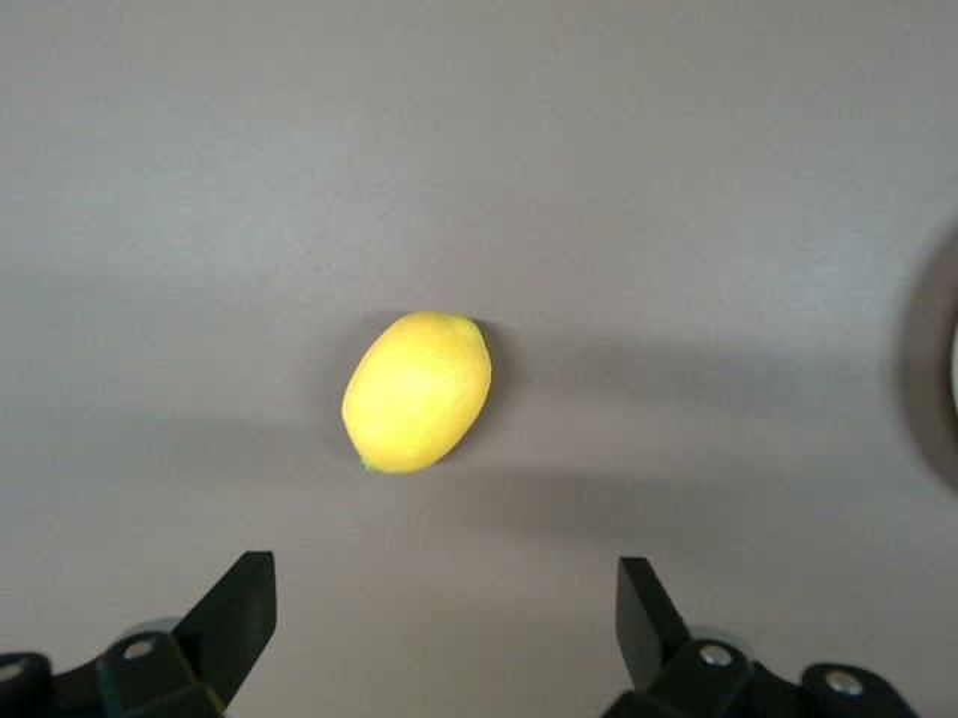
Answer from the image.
<question>Guess how far the lemon is from the lens. Round it. Tell me briefly.</question>
<answer>About 27 cm.</answer>
<question>Any idea how wide the lemon is? Round it. Tell me briefly.</question>
<answer>Roughly 9 cm.</answer>
